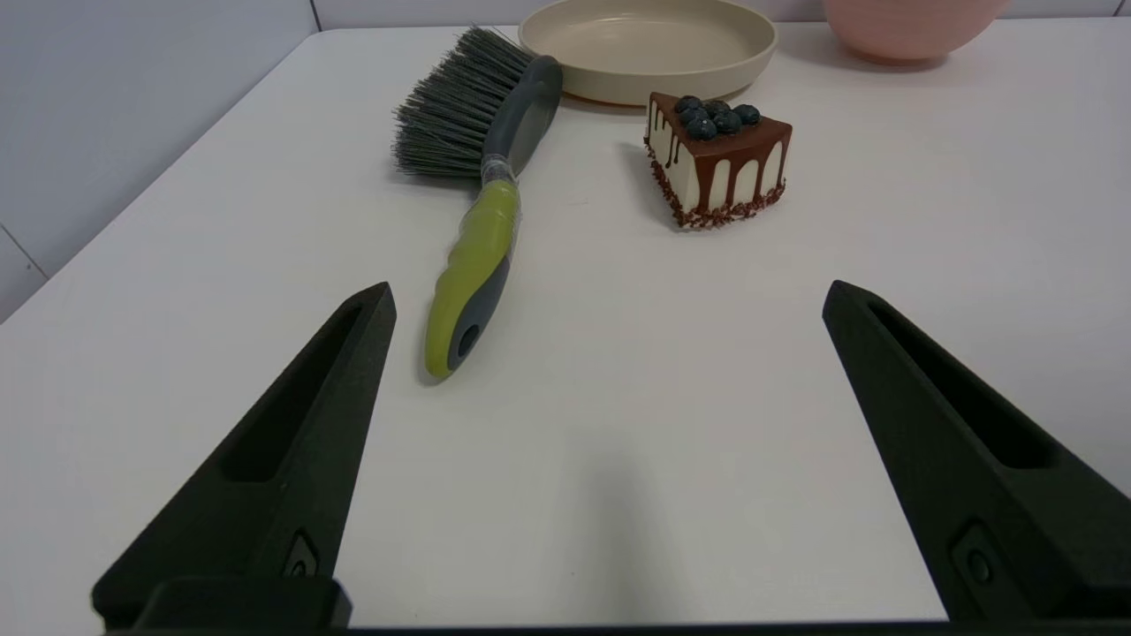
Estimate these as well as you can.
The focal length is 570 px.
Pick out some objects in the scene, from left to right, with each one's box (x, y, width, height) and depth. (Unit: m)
1. green and gray brush: [394, 27, 168, 351], 0.345 m
2. beige plate: [519, 0, 259, 106], 0.501 m
3. chocolate cake slice: [644, 93, 149, 135], 0.288 m

